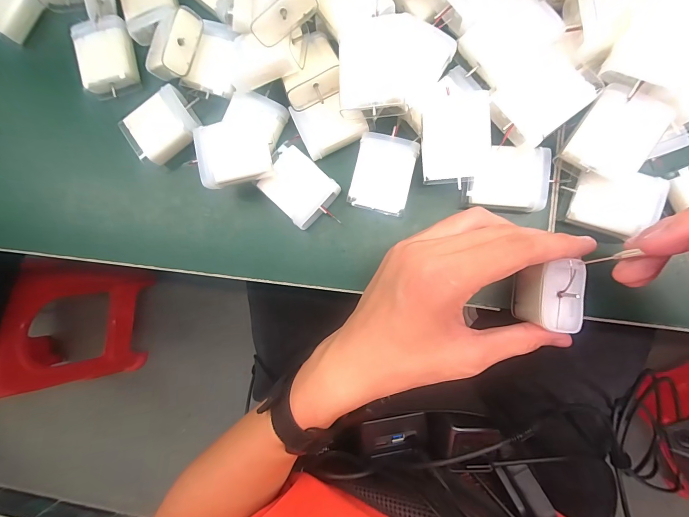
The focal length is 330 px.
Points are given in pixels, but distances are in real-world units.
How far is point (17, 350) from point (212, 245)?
2.540 feet

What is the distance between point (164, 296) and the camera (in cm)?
99.9

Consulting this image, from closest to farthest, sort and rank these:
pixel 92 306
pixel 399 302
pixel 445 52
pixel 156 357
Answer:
pixel 399 302
pixel 445 52
pixel 92 306
pixel 156 357

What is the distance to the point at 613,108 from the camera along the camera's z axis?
193 mm

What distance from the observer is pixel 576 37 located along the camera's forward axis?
0.197 m

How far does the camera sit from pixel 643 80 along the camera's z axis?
185mm

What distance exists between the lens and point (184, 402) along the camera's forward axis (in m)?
1.048

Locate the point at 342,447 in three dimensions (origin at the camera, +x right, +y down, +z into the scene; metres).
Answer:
(-0.002, 0.205, 0.355)

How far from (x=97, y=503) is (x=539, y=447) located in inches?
54.17

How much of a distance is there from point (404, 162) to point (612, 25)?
139 millimetres

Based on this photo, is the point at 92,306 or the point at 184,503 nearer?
the point at 184,503

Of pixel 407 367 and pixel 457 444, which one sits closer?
pixel 407 367

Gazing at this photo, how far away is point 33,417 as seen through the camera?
995 millimetres

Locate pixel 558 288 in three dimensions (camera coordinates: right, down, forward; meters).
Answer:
(0.121, 0.017, 0.185)

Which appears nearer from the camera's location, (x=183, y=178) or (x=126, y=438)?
(x=183, y=178)

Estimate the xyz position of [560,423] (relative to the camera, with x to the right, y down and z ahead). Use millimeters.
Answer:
(238, 182, 362)

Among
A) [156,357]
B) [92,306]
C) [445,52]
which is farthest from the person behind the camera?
[156,357]

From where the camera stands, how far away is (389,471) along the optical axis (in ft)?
1.021

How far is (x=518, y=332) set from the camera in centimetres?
19.8

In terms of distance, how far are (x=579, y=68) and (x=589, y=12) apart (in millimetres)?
32

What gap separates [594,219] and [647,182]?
3.7 cm

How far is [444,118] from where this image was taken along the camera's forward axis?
20.7 cm

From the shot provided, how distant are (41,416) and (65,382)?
0.845 feet
